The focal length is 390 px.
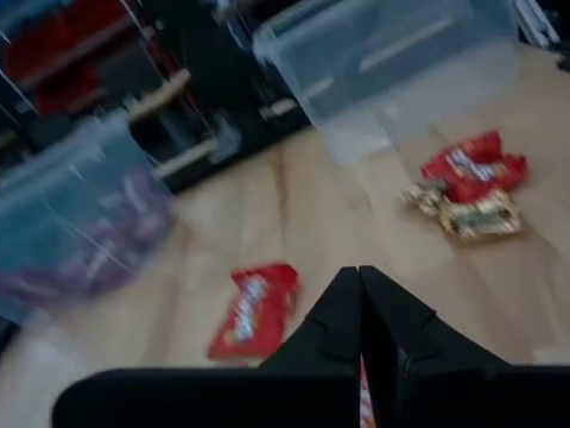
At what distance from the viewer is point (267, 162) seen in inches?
21.48

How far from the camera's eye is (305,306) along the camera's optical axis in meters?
0.29

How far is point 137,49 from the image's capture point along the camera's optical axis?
299.8 centimetres

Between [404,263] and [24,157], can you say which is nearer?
[404,263]

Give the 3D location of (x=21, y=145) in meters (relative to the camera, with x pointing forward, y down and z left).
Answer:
(3.356, -0.566, 2.170)

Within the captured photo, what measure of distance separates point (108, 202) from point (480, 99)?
15.98 inches

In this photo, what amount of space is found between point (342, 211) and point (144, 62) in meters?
3.09

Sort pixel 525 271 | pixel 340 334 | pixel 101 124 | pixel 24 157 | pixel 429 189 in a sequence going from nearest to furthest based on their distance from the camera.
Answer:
pixel 340 334
pixel 525 271
pixel 429 189
pixel 101 124
pixel 24 157

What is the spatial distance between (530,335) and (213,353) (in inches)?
8.44

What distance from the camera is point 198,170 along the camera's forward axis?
2.000 feet

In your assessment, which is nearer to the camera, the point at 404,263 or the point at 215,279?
the point at 404,263

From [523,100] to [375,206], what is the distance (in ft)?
0.59

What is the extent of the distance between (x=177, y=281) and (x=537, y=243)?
334 mm

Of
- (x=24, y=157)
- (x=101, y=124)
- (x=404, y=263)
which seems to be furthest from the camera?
(x=24, y=157)

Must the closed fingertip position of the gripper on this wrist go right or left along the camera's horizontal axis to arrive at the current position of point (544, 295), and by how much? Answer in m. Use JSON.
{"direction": "right", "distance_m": 0.123}

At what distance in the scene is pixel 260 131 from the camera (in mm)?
580

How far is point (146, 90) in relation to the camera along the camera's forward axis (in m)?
2.96

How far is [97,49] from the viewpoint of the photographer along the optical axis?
129.16 inches

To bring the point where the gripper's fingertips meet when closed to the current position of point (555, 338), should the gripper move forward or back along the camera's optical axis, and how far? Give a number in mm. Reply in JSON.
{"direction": "forward", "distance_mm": 71}

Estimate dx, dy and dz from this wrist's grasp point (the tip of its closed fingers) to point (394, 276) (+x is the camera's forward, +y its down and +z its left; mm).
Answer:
(157, 24, -58)

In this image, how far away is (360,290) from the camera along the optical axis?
0.282 feet

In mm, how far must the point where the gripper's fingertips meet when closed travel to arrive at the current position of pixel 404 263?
176

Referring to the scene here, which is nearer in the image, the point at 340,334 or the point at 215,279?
the point at 340,334

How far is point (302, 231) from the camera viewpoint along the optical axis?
36.8 centimetres

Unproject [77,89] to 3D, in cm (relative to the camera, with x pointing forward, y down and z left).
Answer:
(340.2, -105.2, 174.7)

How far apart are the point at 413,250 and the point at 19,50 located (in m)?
4.00

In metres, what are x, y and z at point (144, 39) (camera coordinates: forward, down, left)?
(3.165, -1.390, 1.115)
